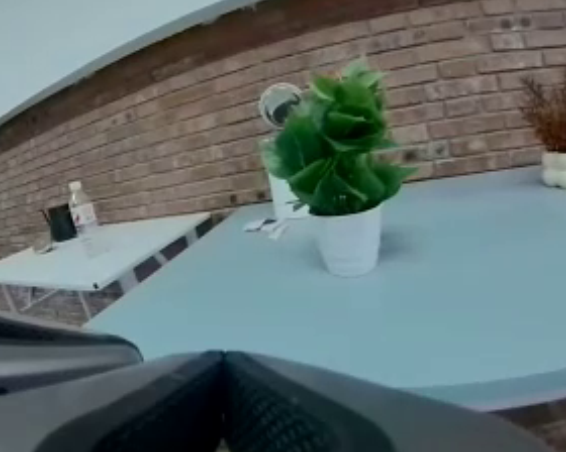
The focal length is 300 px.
Distance from camera to pixel column 7, row 273: does it exceed 300 millimetres? Reply YES or NO. Answer: YES.
Pixel column 350, row 41 is it farther from camera than pixel column 239, row 261? Reply YES or NO. Answer: YES.
What's the range from the camera to pixel column 227, row 202? Tell me briefly. Answer: 1077 millimetres, roughly.
Depth comparison between pixel column 316, row 99 and pixel column 193, row 61: which is farther? Tell me briefly. Answer: The more distant is pixel column 193, row 61.
Estimate the distance from the camera to pixel column 350, row 128. Tell me briefly. Answer: Close to 356 millimetres.
Judging from the image, how far is pixel column 7, row 273 from pixel column 193, row 61? Tell me briefly. Answer: Close to 954 millimetres.
Could you tell me how far apart pixel column 239, row 261 and pixel column 316, row 99 really are? Tell me briefly. Answer: Roughly 321 millimetres in a straight line.
